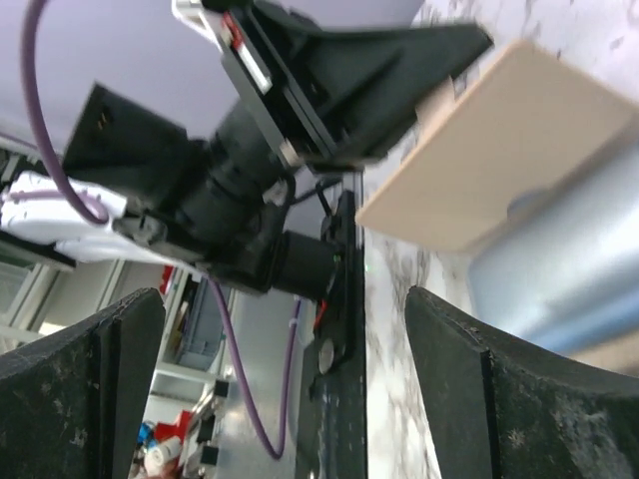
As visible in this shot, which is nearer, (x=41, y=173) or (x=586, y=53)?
(x=586, y=53)

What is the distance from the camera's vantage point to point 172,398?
2.147 metres

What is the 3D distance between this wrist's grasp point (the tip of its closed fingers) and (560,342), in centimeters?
11.9

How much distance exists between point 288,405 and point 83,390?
16.01 inches

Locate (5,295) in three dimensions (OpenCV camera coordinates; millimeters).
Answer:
(-1438, 258, 1891)

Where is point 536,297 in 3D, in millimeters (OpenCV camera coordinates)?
(96, 26, 195)

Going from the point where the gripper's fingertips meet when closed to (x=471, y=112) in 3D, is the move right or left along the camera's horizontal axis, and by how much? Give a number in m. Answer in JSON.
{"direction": "right", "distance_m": 0.074}

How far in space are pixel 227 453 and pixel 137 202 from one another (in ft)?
1.690

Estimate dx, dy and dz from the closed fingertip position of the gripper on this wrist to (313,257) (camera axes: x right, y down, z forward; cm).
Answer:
(0.6, -0.2, 27.0)

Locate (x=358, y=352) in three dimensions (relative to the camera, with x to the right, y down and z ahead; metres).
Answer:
(0.032, 0.094, 0.360)

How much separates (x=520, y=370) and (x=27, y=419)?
0.283 ft

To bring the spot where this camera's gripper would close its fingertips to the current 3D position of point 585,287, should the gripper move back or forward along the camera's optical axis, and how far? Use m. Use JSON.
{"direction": "forward", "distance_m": 0.030}

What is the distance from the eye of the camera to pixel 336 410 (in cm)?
36.2

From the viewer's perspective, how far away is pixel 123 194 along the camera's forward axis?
271mm

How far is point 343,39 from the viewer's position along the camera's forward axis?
216 millimetres

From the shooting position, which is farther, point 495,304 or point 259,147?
point 259,147

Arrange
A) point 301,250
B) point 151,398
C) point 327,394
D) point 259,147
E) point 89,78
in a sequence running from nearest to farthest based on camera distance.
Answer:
1. point 259,147
2. point 327,394
3. point 301,250
4. point 89,78
5. point 151,398

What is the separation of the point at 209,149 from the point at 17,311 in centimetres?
205.4

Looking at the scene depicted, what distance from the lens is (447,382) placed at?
0.355 feet

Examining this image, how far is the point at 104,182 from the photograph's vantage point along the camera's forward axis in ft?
0.839

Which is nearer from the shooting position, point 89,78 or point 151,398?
point 89,78

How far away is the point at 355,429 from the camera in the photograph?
326mm

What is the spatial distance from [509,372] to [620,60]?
0.633 ft

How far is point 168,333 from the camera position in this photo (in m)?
2.086

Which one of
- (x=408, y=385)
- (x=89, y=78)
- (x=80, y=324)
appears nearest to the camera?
(x=80, y=324)

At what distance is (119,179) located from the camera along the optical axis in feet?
0.843

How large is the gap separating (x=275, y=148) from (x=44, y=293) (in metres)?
2.264
